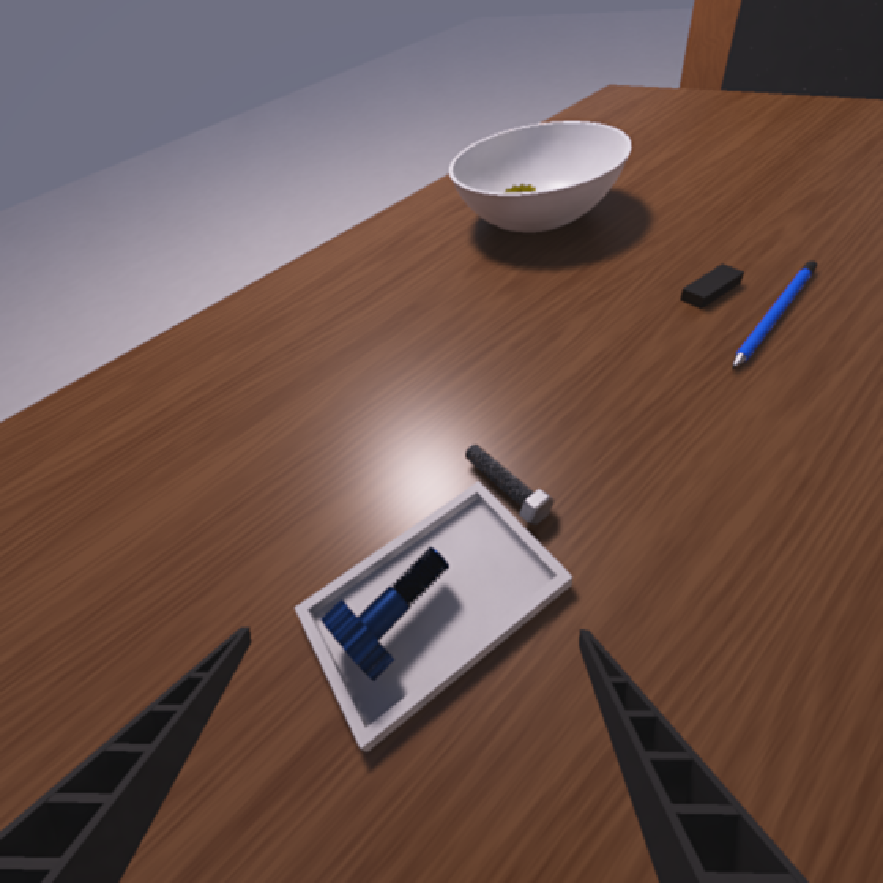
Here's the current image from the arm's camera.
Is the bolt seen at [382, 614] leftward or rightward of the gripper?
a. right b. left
b. left
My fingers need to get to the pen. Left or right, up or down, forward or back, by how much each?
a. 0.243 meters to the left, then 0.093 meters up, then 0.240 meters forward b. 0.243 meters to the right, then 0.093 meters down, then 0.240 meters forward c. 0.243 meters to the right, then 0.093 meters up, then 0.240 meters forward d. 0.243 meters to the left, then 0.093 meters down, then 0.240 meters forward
c. 0.243 meters to the right, then 0.093 meters up, then 0.240 meters forward
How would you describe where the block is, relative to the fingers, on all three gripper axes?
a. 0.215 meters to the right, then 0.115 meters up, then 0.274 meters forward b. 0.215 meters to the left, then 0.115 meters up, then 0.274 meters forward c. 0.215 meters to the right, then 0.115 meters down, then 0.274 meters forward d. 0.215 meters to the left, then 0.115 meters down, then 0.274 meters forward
a. 0.215 meters to the right, then 0.115 meters up, then 0.274 meters forward
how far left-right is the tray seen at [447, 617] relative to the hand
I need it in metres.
0.009 meters to the right
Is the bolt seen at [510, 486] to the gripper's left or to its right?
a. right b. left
a. right
